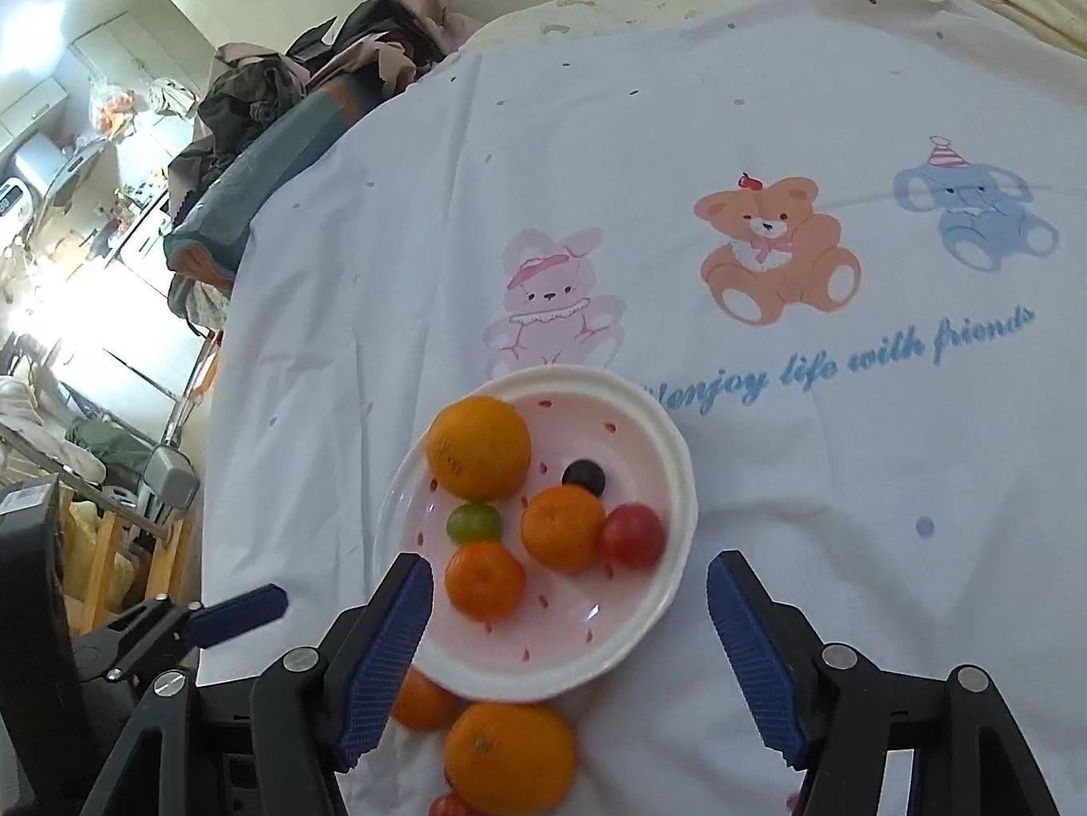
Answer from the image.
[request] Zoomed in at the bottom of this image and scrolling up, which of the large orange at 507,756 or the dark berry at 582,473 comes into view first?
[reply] the large orange
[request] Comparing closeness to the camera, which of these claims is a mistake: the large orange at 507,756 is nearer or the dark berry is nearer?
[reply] the dark berry is nearer
